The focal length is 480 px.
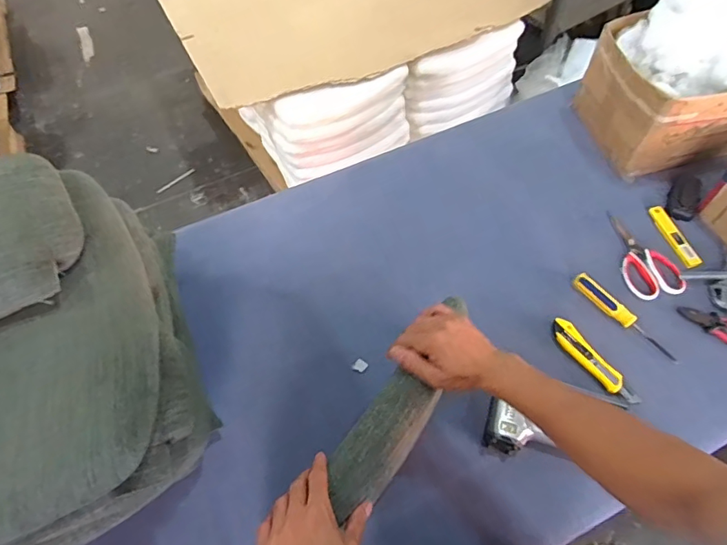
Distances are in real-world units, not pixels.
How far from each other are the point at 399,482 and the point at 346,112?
1.168 meters

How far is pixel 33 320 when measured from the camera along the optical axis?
540mm

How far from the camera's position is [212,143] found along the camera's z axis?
6.595 feet

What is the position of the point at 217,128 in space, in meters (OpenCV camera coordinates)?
(-0.620, -0.612, 2.048)

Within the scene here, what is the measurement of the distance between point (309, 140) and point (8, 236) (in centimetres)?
108.8

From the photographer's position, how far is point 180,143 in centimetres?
216.3

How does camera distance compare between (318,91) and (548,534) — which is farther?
(318,91)

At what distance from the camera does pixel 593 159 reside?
1004 millimetres

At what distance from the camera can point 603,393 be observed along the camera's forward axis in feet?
2.500

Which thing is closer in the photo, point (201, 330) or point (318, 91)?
point (201, 330)

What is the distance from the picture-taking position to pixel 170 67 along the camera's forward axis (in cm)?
239.4

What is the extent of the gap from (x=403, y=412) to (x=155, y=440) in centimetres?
27.0

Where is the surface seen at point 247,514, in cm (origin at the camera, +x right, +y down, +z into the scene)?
(-16.6, 34.6, 68.8)

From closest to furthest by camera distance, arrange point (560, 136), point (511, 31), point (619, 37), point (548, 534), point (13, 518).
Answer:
1. point (13, 518)
2. point (548, 534)
3. point (619, 37)
4. point (560, 136)
5. point (511, 31)

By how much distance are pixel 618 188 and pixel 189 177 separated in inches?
65.50

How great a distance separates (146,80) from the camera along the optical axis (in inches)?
92.99

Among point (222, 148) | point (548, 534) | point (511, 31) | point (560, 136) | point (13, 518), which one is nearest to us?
point (13, 518)

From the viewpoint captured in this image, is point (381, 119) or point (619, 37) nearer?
point (619, 37)

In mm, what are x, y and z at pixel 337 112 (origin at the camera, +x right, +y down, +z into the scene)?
(-83, -507, 1520)

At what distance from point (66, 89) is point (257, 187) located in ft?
3.866

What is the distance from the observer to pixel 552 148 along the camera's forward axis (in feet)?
3.400

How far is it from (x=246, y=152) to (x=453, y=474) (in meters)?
1.646

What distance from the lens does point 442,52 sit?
63.74 inches
